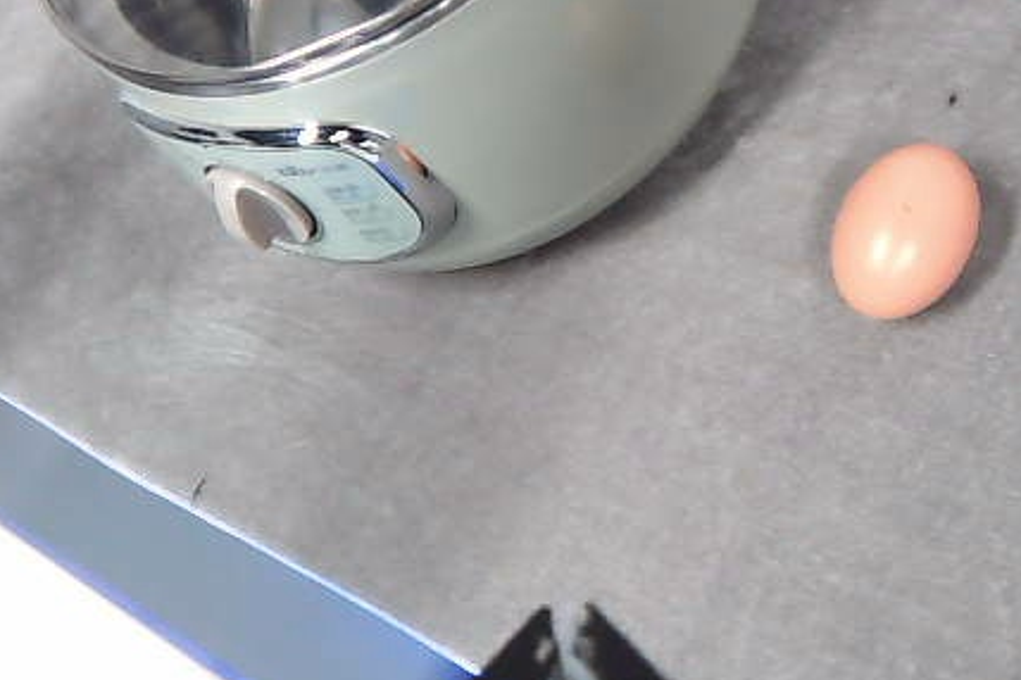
Q: Is the width of the egg smaller than 2 centimetres? True or false?
A: false
Q: Which horizontal direction should the egg be moved so that it is in the centre of the image, not off to one side?
A: left
